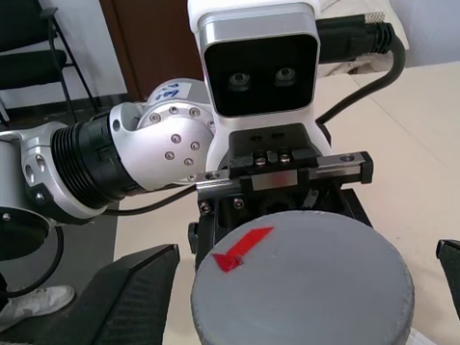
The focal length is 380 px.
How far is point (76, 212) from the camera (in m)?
0.25
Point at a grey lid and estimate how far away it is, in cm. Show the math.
Pixel: (304, 325)
Endpoints: (193, 308), (413, 308)
Size in the image = 413 - 193 = 220 px
True size ~ 4.5 cm
Depth = focal length * true size / size in the image = 380 * 4.5 / 220 = 7.8 cm
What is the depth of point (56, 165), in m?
0.24
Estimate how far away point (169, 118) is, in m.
0.23
